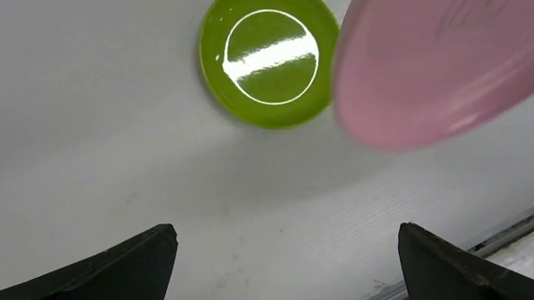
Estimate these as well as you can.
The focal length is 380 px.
Am I closer to the lime green plate at (x=269, y=33) or to the pink plate at (x=451, y=37)? The pink plate.
